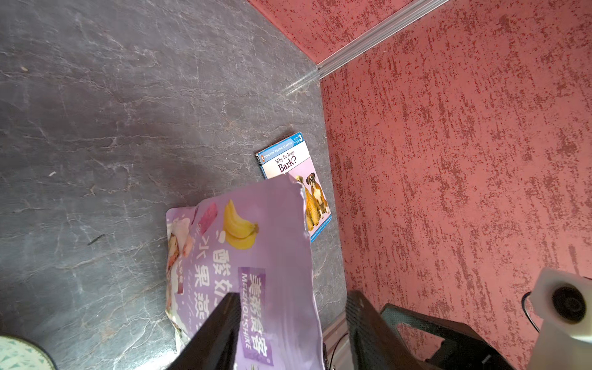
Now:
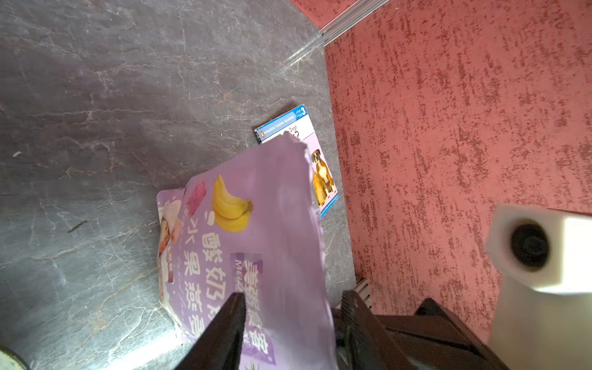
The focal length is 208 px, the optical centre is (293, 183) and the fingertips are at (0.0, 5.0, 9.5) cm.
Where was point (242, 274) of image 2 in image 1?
[247, 286]
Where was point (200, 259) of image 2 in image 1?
[210, 272]
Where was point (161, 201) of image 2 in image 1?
[170, 218]
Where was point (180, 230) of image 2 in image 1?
[191, 246]
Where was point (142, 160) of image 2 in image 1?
[156, 181]
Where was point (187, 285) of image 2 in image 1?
[197, 295]
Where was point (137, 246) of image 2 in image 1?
[146, 259]
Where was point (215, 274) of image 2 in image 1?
[223, 285]
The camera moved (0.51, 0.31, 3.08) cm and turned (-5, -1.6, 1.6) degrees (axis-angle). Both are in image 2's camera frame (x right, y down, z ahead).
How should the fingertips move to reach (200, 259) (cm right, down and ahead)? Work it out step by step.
Same point in image 1: (210, 272)
Lens distortion: small
Corrected for the turn = (210, 272) rotated by (5, 1.6, -1.6) degrees = (221, 253)
Shift in x = 221 - 200 = 21 px
Pixels from centre = 221 - 293 = -72 px
Depth = (focal length * move right - pixels from centre * move ahead) / shift = (208 * 0.51 - (-72) * 3.08) / 21 = (106.08 - (-221.76)) / 21 = 327.84 / 21 = 15.6 cm
Right of the camera ≈ -7.0 cm
Down from the camera ≈ 5.3 cm
Offset = (right, down, depth) - fingertips = (-7.0, 5.3, 15.6) - (0.0, 5.0, 9.5) = (-7.0, 0.3, 6.1) cm
Between the fingers? no
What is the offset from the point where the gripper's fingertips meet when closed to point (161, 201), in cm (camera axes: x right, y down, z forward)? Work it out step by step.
Same point in image 1: (170, 218)
Lens distortion: small
Corrected for the turn = (170, 218) rotated by (5, 1.6, -1.6) degrees = (180, 202)
Shift in x = 180 - 161 = 19 px
Pixels from centre = 180 - 293 = -113 px
Depth = (focal length * move right - pixels from centre * move ahead) / shift = (208 * 0.51 - (-113) * 3.08) / 19 = (106.08 - (-348.04)) / 19 = 454.12 / 19 = 23.9 cm
Right of the camera ≈ -15.2 cm
Down from the camera ≈ 1.9 cm
Offset = (right, down, depth) - fingertips = (-15.2, 1.9, 23.9) - (0.0, 5.0, 9.5) = (-15.2, -3.1, 14.4) cm
Between the fingers? no
